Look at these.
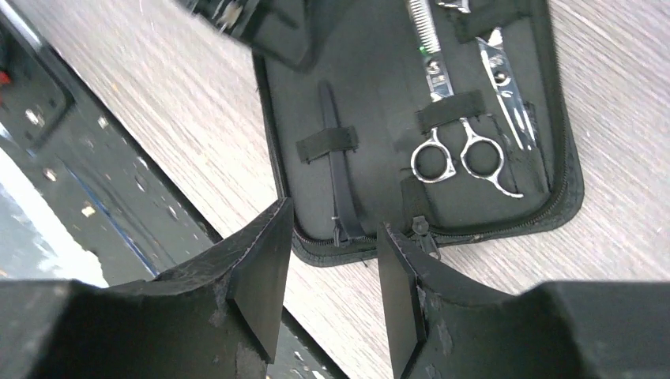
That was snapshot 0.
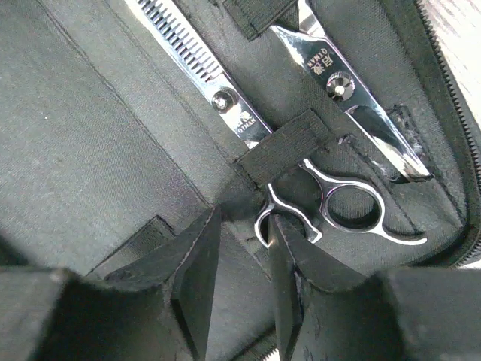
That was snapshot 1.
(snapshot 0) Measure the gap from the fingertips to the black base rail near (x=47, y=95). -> About 12.6 inches
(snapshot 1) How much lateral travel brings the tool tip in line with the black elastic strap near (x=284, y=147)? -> Right: 0.7 inches
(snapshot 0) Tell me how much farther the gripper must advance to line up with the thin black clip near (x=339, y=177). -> About 3.1 inches
